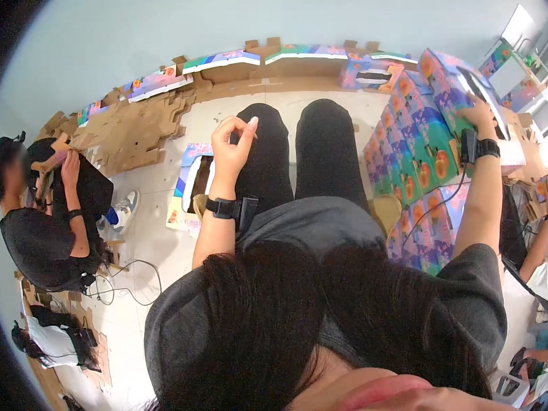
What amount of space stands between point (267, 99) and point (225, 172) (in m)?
1.058

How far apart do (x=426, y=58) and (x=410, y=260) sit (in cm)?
70.2

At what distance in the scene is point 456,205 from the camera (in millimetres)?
421

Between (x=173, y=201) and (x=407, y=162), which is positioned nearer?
(x=407, y=162)

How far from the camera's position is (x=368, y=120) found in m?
1.168

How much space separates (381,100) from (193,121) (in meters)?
1.230

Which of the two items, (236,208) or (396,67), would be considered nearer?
(236,208)

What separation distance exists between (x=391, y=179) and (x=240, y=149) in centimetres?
68.5

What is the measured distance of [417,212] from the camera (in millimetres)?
603

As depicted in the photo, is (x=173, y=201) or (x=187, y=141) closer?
(x=173, y=201)

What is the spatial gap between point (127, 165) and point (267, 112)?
1.072 m

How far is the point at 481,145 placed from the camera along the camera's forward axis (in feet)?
0.787

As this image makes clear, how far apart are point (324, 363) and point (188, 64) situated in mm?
1461

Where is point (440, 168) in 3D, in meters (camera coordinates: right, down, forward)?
(0.467, -0.105, 0.450)

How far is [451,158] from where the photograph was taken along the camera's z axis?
0.390 metres

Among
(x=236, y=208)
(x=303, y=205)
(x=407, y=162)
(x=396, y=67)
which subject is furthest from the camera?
(x=396, y=67)

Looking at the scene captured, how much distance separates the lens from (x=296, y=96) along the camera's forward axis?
3.926 ft

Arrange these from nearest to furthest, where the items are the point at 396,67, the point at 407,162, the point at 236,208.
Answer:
the point at 236,208 → the point at 407,162 → the point at 396,67

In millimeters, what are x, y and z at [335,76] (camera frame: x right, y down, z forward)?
(376, -836, 1129)

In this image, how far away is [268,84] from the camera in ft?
4.068

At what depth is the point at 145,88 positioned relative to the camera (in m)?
1.140

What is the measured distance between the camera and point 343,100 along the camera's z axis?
1194 mm

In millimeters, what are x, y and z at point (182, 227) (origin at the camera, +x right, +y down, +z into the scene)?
(-369, 87, 786)
